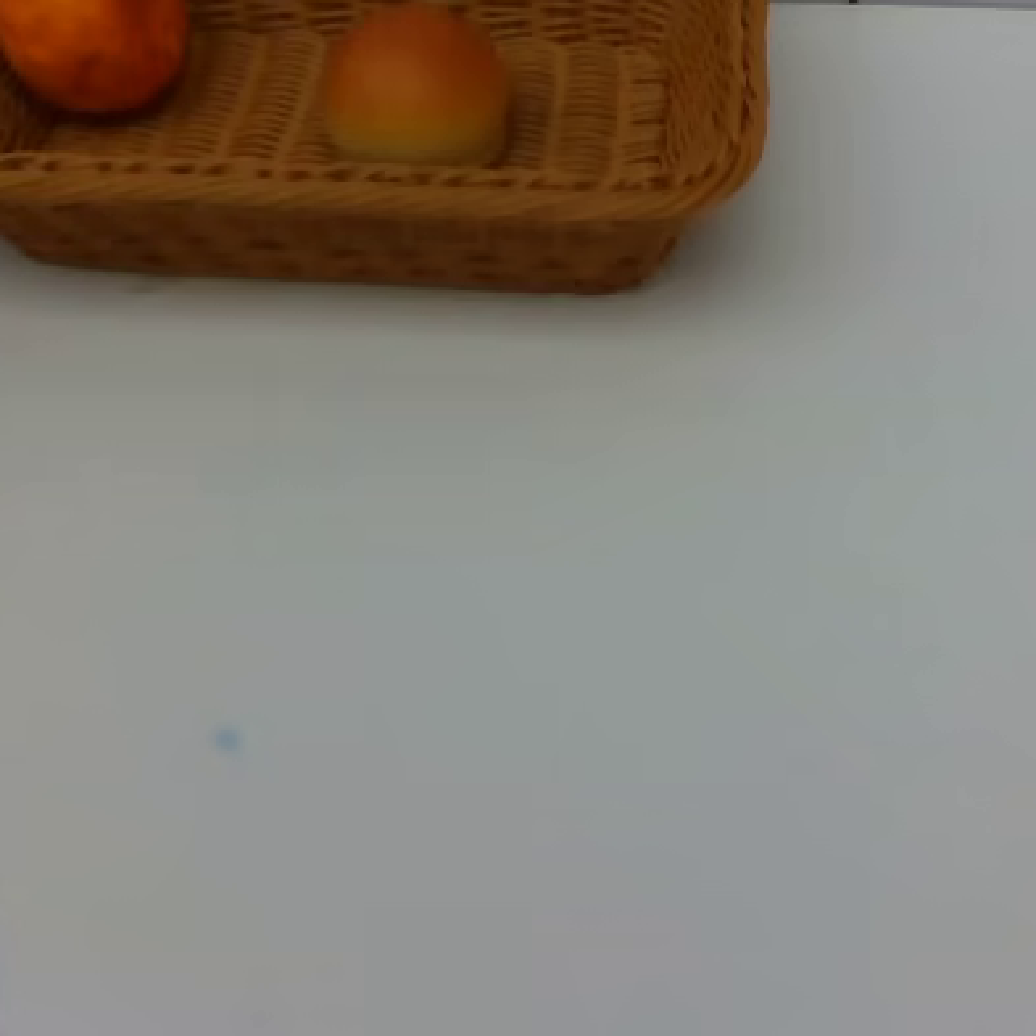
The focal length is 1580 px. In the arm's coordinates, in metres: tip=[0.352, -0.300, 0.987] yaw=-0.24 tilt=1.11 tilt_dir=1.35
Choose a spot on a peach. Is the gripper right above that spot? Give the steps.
Peach: at (415, 85)
Where the gripper would land: below the picture
Error right in the picture ≈ -0.050 m
Error up in the picture ≈ 0.386 m
Picture right, in the arm's axes = (cos(yaw), sin(yaw)) = (cos(-0.24), sin(-0.24)) = (0.971, -0.238)
Picture up, in the arm's axes = (-sin(yaw), cos(yaw)) = (0.238, 0.971)
Move = error right · picture right + error up · picture up = -0.050 · (0.971, -0.238) + 0.386 · (0.238, 0.971) = (0.043, 0.387) m
Target = tip + move = (0.352, -0.300) + (0.043, 0.387) = (0.395, 0.087) m
Distance to move = √(0.043² + 0.387²) = 0.389 m
Lined up (within 0.02 m)? 0.389 ≥ 0.02, so no
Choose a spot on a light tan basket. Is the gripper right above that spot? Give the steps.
Light tan basket: at (299, 220)
Where the gripper would land: below the picture
Error right in the picture ≈ -0.086 m
Error up in the picture ≈ 0.325 m
Picture right, in the arm's axes = (cos(yaw), sin(yaw)) = (cos(-0.24), sin(-0.24)) = (0.971, -0.238)
Picture up, in the arm's axes = (-sin(yaw), cos(yaw)) = (0.238, 0.971)
Move = error right · picture right + error up · picture up = -0.086 · (0.971, -0.238) + 0.325 · (0.238, 0.971) = (-0.006, 0.336) m
Target = tip + move = (0.352, -0.300) + (-0.006, 0.336) = (0.346, 0.036) m
Distance to move = √((-0.006)² + 0.336²) = 0.336 m
Lined up (within 0.02 m)? 0.336 ≥ 0.02, so no
